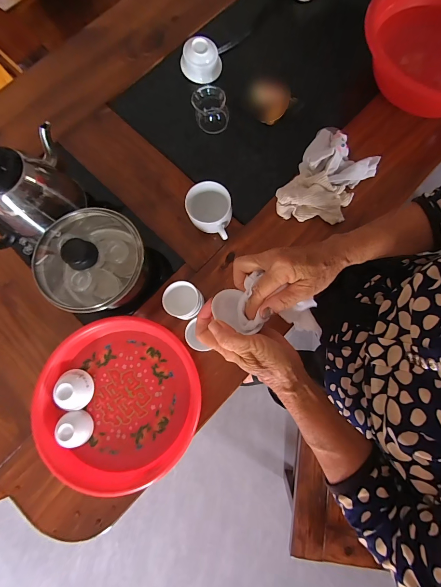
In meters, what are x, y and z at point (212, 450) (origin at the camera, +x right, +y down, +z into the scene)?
(-0.021, 0.600, 1.153)

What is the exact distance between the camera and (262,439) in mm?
1135

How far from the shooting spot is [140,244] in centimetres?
49.0

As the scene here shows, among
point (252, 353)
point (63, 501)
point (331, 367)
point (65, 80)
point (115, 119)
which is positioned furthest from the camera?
point (65, 80)

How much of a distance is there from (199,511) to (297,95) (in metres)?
1.357

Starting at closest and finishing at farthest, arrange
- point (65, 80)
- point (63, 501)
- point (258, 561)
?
point (63, 501)
point (65, 80)
point (258, 561)

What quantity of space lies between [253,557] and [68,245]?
124.2 centimetres

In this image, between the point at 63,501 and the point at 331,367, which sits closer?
the point at 331,367

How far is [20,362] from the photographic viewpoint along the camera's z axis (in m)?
0.546

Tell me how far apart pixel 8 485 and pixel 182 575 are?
3.090ft

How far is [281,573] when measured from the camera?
3.412ft

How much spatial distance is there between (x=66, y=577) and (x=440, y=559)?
1.359m

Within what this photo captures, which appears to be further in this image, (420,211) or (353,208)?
(353,208)

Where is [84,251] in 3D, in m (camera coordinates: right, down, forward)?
(-0.189, -0.062, 0.437)

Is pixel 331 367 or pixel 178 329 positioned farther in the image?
pixel 178 329

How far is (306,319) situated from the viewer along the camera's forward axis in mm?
341

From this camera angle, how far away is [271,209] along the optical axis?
0.525 meters

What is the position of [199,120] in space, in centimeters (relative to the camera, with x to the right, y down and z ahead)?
(-3.7, -34.6, 57.4)

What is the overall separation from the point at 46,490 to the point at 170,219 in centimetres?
48.3

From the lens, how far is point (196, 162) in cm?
57.7

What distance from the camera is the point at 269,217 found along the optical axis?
52.8cm

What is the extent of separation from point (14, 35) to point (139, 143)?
521 mm

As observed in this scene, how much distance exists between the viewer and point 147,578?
111.5 cm
